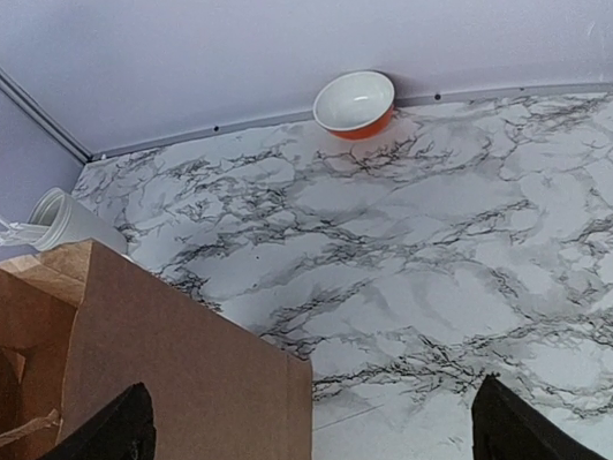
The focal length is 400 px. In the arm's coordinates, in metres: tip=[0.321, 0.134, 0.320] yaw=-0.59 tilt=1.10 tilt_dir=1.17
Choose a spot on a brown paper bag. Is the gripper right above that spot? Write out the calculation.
Brown paper bag: at (210, 385)
Where the gripper would land: (429, 434)
Gap right in the picture ~ -0.113 m
Gap up in the picture ~ 0.031 m
Picture right, in the arm's axes = (cos(yaw), sin(yaw)) = (cos(-0.59), sin(-0.59)) = (0.831, -0.556)
Picture up, in the arm's axes = (-sin(yaw), cos(yaw)) = (0.556, 0.831)
Move = gap right * picture right + gap up * picture up = -0.113 * (0.831, -0.556) + 0.031 * (0.556, 0.831) = (-0.077, 0.089) m
Goal = tip + move = (0.321, 0.134) + (-0.077, 0.089) = (0.244, 0.223) m
Distance to move = sqrt((-0.077)**2 + 0.089**2) = 0.118 m
Lined up (within 0.02 m)? 0.118 >= 0.02, so no
